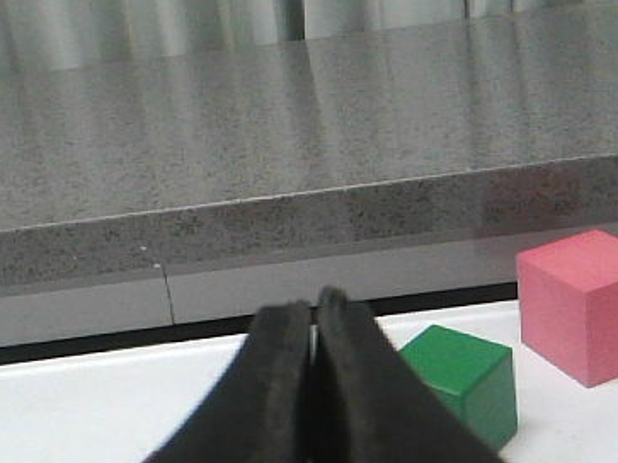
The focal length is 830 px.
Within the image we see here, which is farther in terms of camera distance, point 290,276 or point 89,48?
point 89,48

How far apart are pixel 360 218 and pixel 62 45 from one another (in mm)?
726

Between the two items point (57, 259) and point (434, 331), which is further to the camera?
point (57, 259)

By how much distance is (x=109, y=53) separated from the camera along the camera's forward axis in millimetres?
1155

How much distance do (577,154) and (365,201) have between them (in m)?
0.140

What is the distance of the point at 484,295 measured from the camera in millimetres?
579

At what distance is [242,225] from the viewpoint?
0.544 meters

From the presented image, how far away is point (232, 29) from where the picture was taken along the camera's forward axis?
115.5cm

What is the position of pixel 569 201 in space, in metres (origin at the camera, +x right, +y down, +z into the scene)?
(0.169, -0.020, 0.543)

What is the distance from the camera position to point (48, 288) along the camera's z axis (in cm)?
56.1

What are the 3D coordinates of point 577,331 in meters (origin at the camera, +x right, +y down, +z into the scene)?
(0.148, 0.054, 0.465)

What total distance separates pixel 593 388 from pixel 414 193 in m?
0.157

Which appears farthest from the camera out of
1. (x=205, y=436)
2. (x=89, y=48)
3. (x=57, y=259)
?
(x=89, y=48)

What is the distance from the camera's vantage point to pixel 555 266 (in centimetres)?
48.0

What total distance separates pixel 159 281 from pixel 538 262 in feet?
0.811

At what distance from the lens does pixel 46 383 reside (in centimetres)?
55.0

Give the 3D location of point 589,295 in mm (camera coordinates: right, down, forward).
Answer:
(150, 34, 451)

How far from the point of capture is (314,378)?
0.113m

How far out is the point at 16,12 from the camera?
3.717 ft

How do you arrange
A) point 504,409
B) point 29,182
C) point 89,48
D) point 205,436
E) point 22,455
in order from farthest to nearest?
point 89,48 → point 29,182 → point 22,455 → point 504,409 → point 205,436

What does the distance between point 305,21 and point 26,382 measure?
2.330 feet

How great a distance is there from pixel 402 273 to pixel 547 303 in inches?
4.45

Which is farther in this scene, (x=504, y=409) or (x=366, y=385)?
(x=504, y=409)
